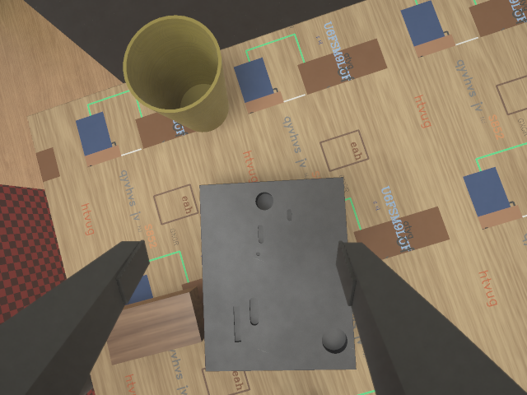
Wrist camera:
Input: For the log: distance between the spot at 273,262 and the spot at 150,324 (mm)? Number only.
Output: 158
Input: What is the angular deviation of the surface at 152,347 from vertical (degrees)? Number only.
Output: 90
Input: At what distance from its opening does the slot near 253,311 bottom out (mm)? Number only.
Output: 4
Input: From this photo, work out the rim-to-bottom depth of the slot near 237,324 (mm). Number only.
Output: 3
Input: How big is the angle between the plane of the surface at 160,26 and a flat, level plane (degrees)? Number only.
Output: 82
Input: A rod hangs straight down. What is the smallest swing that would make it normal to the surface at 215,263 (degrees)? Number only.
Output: 0
